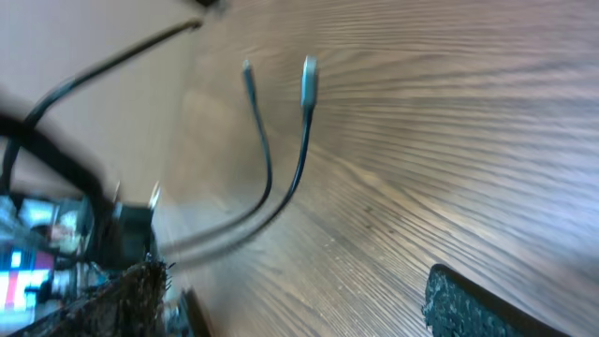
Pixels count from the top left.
(1) Could you check which is nearer to the camera, the surface at [18, 102] or the surface at [310, 165]?
Solution: the surface at [310, 165]
(2) Depth to the surface at [170, 300], please. Give it in cm.
Solution: approx. 66.9 centimetres
(3) What's the camera depth reading for the surface at [508, 262]? Give it in cm.
Solution: approx. 20.2 centimetres
(4) The surface at [461, 149] is how far from the camera? Give it in cm.
Solution: approx. 23.8 centimetres
(5) How much distance separates the camera from the surface at [197, 321]? Give it in cm.
Solution: approx. 54.1 centimetres
(6) Less than 9 centimetres between the lens and the surface at [571, 281]? (yes/no)
Solution: no
(7) Measure how far the surface at [197, 321] and the surface at [170, 300] are from each other. Give it in cm.
Solution: approx. 16.4 centimetres
